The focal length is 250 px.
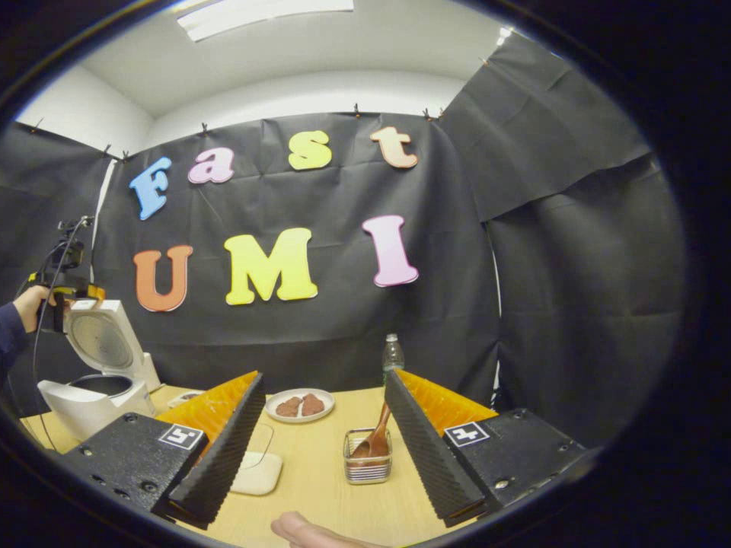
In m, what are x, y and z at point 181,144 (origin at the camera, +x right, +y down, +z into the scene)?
(-0.911, -0.801, 0.824)

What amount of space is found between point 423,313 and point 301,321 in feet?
1.50

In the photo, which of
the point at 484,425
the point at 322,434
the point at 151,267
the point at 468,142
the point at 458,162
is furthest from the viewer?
the point at 458,162

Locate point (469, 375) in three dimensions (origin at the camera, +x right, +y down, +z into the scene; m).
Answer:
(0.459, 0.471, 0.882)

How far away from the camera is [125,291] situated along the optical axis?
66.6 cm

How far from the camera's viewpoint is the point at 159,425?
0.163 feet

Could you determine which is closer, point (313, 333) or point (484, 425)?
point (484, 425)

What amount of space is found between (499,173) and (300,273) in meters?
0.93

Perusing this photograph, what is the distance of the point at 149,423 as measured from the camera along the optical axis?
1.89 inches

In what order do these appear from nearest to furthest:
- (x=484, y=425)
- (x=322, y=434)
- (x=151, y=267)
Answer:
(x=484, y=425), (x=322, y=434), (x=151, y=267)

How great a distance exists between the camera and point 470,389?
878 millimetres

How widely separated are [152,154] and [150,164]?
0.268ft

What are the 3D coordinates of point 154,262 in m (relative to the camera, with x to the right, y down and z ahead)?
(-0.882, -0.061, 0.744)

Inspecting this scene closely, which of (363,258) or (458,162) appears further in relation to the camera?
(458,162)

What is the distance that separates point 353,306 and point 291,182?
25.45 inches

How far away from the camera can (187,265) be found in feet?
2.61

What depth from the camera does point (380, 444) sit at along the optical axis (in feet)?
0.98

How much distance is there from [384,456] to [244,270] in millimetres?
856

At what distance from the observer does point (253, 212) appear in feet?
2.98

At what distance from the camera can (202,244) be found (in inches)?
32.66

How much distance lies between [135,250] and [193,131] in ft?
2.85

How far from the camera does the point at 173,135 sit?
859 millimetres
